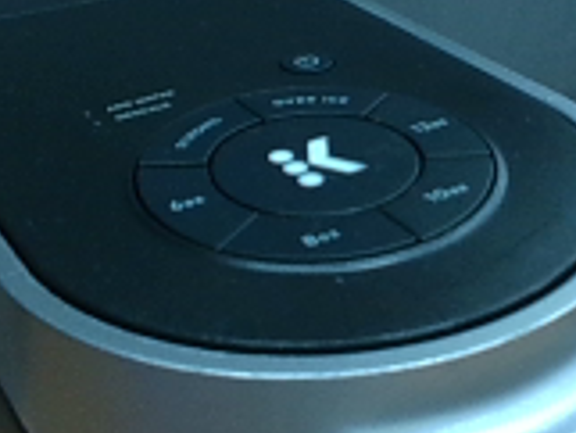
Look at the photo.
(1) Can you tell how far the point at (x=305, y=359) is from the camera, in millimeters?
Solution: Roughly 157 mm from the viewpoint.
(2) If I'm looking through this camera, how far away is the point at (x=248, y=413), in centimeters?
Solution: Around 15.8 cm.
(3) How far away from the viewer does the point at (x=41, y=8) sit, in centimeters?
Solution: The point at (x=41, y=8) sits about 28.1 cm away.
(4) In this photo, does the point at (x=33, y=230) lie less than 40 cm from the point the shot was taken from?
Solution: yes
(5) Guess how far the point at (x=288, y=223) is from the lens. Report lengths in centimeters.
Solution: The camera is 18.6 cm from the point at (x=288, y=223).
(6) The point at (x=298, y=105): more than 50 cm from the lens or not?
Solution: no
